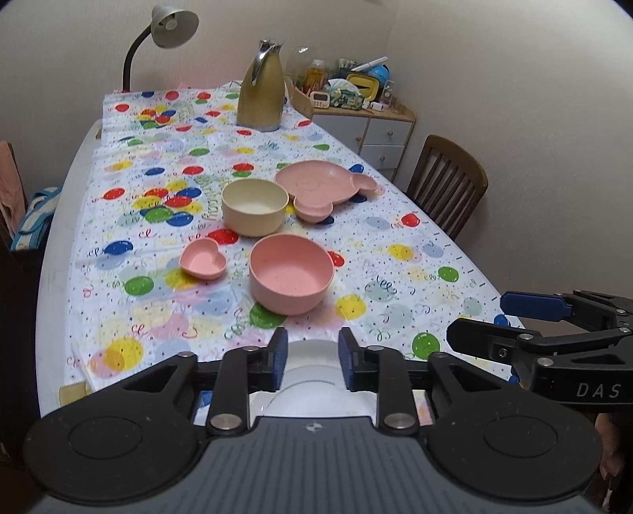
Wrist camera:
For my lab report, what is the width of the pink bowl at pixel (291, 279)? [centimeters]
Probably around 11.2 cm.
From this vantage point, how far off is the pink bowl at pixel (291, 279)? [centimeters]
Roughly 42.8 cm.
